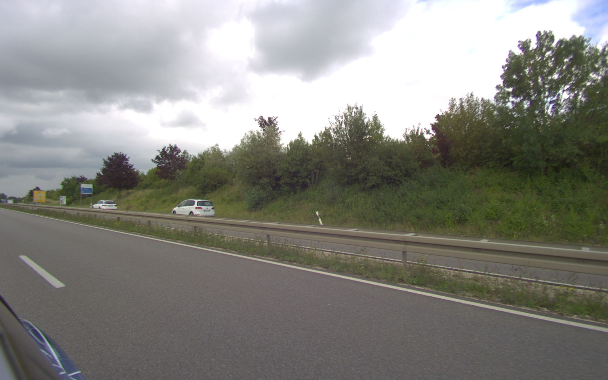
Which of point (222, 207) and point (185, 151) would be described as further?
point (185, 151)

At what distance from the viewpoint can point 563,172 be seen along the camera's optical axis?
1778cm

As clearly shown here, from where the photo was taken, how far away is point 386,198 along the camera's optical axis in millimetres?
22580

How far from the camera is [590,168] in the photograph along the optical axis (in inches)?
657

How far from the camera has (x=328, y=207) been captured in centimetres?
2565

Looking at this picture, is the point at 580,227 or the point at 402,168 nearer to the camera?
the point at 580,227

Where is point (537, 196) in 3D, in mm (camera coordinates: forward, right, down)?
(17370, 13085, 413)

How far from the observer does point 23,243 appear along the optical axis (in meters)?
10.2

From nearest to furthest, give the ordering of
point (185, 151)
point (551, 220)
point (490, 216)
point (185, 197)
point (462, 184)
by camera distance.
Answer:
point (551, 220), point (490, 216), point (462, 184), point (185, 197), point (185, 151)

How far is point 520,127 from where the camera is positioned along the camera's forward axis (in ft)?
57.9

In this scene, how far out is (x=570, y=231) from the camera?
14.5 meters

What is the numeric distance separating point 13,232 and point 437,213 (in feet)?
70.8

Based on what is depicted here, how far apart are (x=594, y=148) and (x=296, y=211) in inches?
773

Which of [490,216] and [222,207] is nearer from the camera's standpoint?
[490,216]

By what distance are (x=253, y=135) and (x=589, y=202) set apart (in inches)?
1007

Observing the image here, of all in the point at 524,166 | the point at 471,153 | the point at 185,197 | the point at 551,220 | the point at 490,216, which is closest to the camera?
the point at 551,220

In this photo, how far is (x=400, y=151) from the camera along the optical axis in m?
23.2

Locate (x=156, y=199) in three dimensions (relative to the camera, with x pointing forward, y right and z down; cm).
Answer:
(4970, -2246, 160)

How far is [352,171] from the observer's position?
87.1ft

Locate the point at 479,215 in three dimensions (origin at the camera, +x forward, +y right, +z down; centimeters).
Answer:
(1760, 1006, 142)

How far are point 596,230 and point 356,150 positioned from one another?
15.2 metres

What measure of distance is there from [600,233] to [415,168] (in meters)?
11.7

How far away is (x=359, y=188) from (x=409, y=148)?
4849 mm
